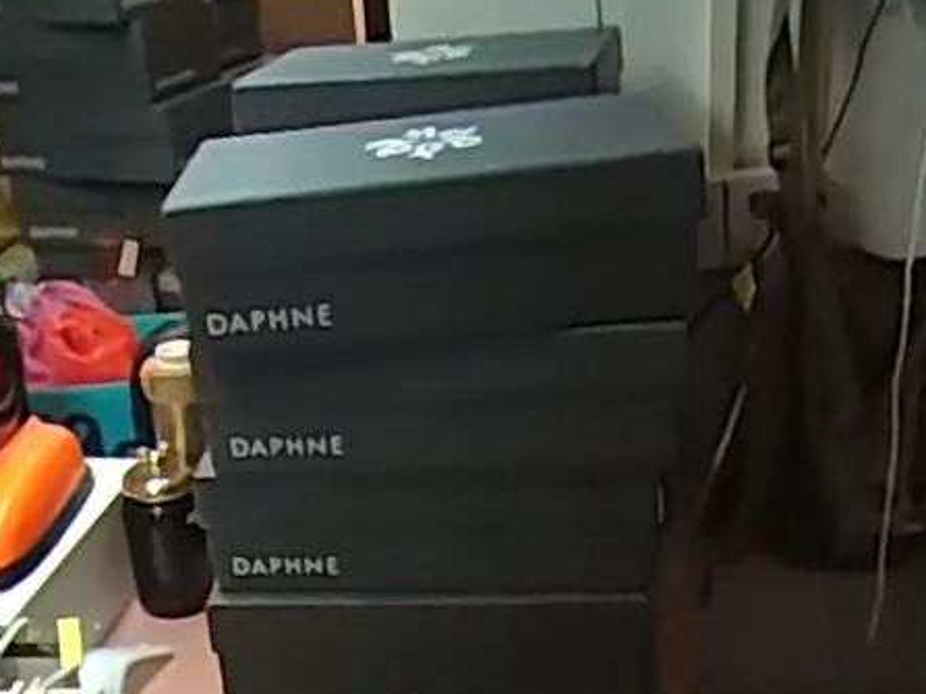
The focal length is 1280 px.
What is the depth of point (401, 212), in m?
0.766
